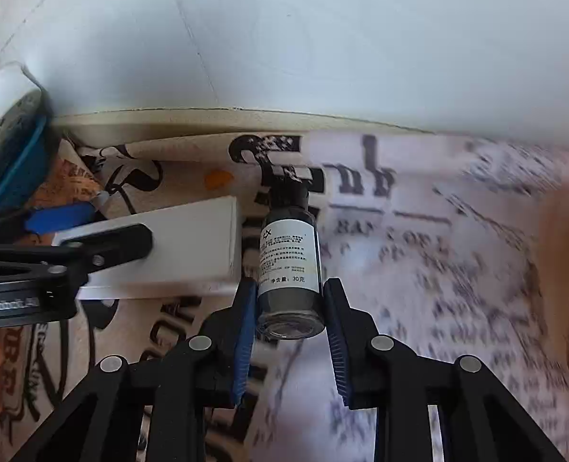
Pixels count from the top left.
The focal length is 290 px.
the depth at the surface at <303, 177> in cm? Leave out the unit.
17.0

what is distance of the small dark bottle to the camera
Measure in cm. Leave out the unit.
11.0

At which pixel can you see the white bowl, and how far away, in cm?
No white bowl in view

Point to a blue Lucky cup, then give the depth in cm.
No blue Lucky cup in view

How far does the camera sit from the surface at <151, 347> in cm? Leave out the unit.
14.4

